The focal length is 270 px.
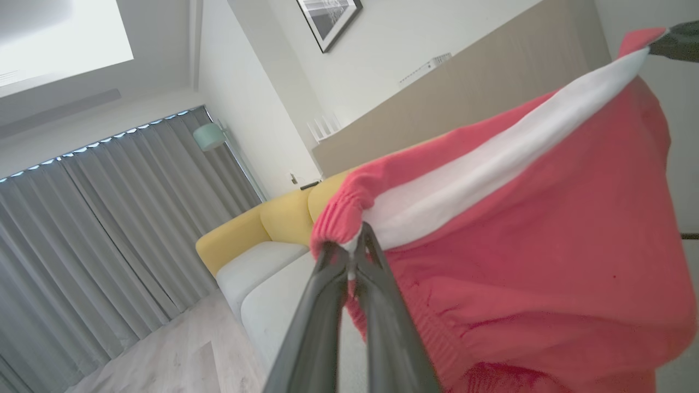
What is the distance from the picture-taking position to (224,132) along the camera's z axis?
3148mm

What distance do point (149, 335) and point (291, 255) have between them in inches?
88.39

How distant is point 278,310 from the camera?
1.013 meters

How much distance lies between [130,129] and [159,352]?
231.9 cm

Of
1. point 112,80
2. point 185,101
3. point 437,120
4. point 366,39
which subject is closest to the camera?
point 437,120

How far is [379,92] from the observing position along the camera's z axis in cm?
149.3

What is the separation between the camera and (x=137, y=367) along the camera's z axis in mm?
2087

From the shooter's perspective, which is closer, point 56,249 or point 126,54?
point 126,54

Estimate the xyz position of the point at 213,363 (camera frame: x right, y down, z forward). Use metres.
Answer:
(-0.831, 0.945, 1.603)

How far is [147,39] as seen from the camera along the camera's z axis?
2172mm

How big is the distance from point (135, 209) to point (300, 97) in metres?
2.316

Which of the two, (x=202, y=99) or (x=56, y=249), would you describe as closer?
(x=56, y=249)

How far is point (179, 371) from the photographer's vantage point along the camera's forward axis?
1.703 metres

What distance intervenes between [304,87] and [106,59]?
1709 mm

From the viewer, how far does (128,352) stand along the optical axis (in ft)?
8.277

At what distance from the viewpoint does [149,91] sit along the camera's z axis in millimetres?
2863

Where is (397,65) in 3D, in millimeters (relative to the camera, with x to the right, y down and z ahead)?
(240, -715, 1322)

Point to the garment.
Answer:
[519,262]
